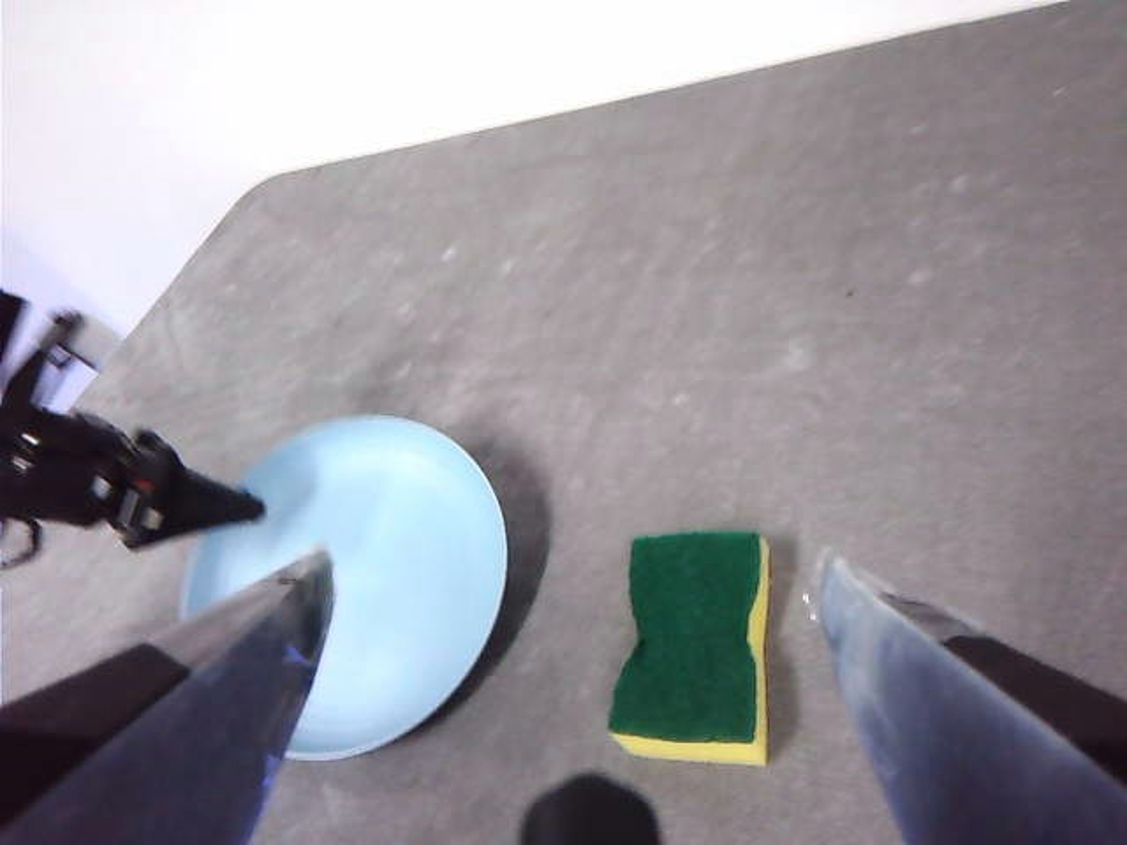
Query: need width of the sponge at column 692, row 643
Result: 6.1 cm
Query: What depth would a depth sensor at the camera report for the plate at column 361, row 581?
Result: 51.1 cm
Query: How long is the sponge at column 692, row 643, as best you can tell?
Result: 10.4 cm
Query: Please compute the straight-line distance between the sponge at column 692, row 643 and the plate at column 361, row 581.
Result: 24.3 cm
